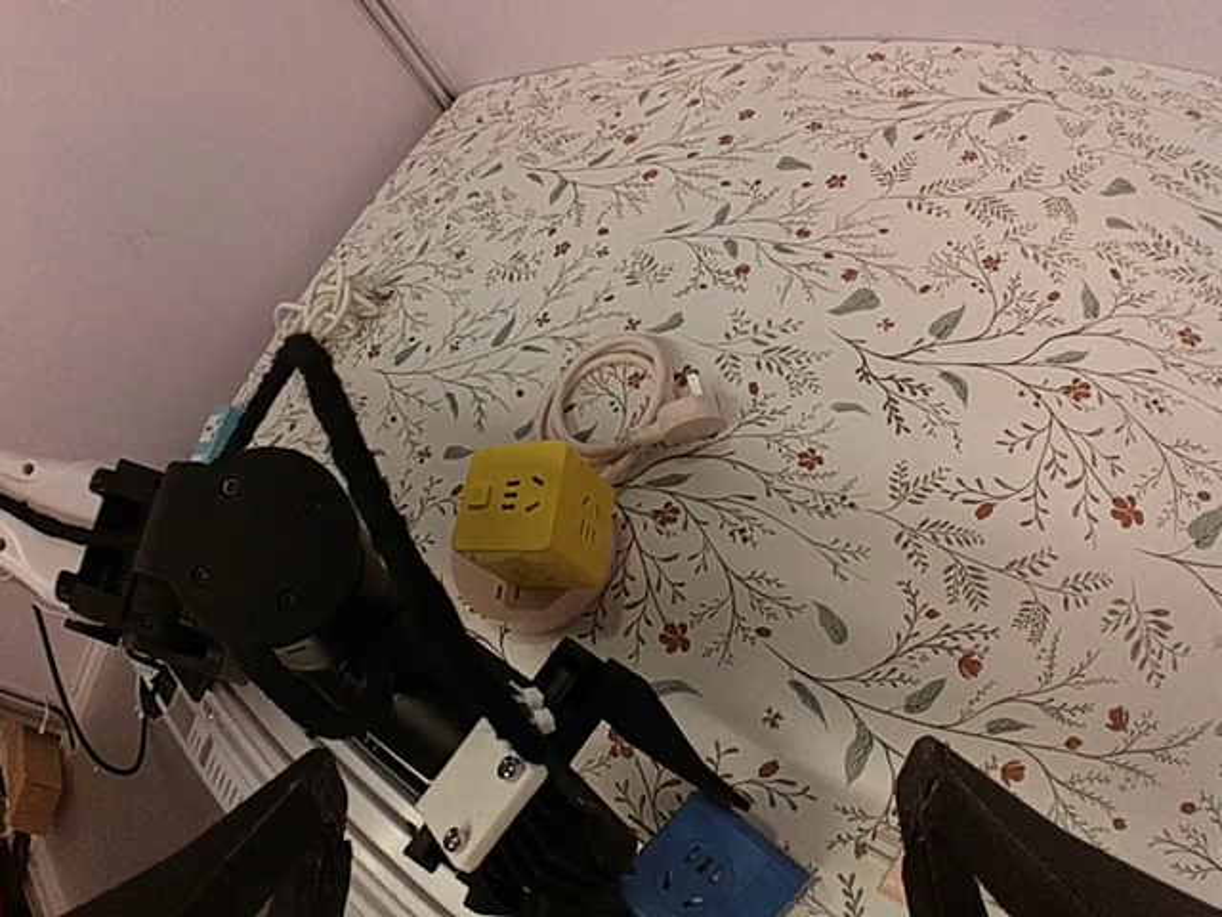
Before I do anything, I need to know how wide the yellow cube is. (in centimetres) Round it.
around 8 cm
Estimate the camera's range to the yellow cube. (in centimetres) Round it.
around 31 cm
